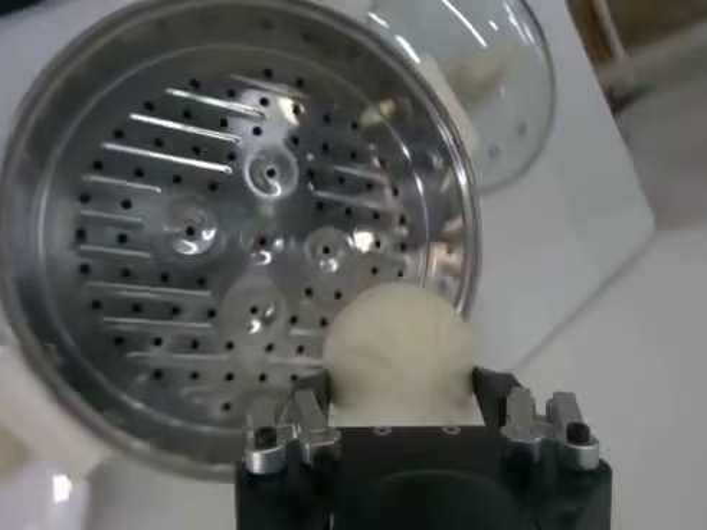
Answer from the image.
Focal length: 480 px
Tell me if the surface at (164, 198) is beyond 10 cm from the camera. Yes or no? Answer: yes
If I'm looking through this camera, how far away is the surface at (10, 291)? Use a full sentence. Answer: The surface at (10, 291) has a depth from the camera of 25.4 cm.
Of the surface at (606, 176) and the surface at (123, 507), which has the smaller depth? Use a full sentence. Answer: Between the surface at (606, 176) and the surface at (123, 507), the one that comes first in depth is the surface at (123, 507).
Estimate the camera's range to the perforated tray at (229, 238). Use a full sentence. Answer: From the lens, the perforated tray at (229, 238) is about 35.6 cm away.
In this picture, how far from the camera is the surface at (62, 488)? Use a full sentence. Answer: The surface at (62, 488) appears at a camera distance of 43.1 cm.
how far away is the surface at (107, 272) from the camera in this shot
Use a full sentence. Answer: The camera is separated from the surface at (107, 272) by 32.8 cm.
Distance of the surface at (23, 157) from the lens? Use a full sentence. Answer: The camera's distance to the surface at (23, 157) comes out to 26.1 cm.
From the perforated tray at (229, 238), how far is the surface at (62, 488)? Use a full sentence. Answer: Between the perforated tray at (229, 238) and the surface at (62, 488), the distance is 28.5 cm.
